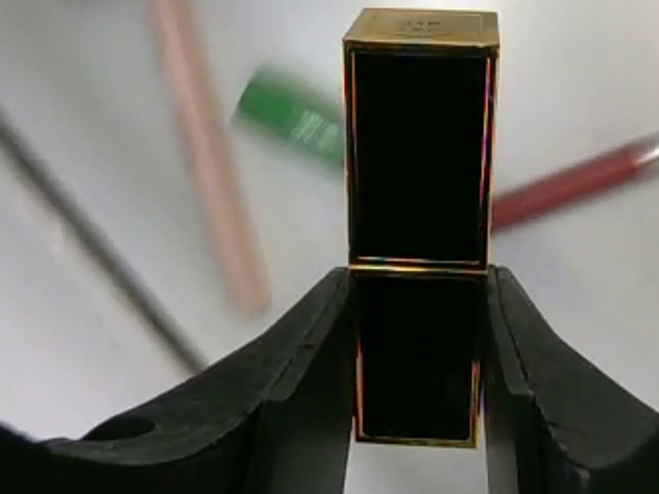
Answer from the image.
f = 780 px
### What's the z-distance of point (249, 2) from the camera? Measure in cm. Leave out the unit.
26.8

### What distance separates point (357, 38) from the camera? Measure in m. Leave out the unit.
0.119

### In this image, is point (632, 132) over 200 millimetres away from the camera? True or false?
True.

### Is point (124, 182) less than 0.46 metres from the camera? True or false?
True.

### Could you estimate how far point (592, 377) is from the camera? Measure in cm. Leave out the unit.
8.9

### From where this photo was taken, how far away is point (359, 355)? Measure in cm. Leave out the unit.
13.8

